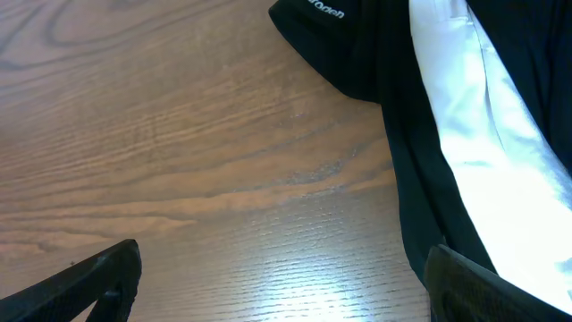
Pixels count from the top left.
Check which of the spot at column 104, row 97 and the black hem seen at column 357, row 54 is farther from the camera.
spot at column 104, row 97
Check which of the spot at column 74, row 141 and the spot at column 468, row 201 is farther from the camera.
spot at column 74, row 141
Check which of the spot at column 510, row 194 and the spot at column 124, row 159 is farther from the camera.
spot at column 124, row 159
Next, the distance between the spot at column 211, row 165 and the black hem seen at column 357, row 54. Report lengths in mm. No need to be exact. Digits only.
157
Camera-to-spot at column 211, row 165 range? Report lengths in mm. No need to be exact. Digits only.
268
Measure the spot at column 278, row 263 to the spot at column 124, row 159, straight line. Report lengths in mm. No need to be exact. Digits only.
189
What's the distance to the spot at column 278, row 263 from the camera position? Report lengths in mm. No need to be exact. Digits only.
246
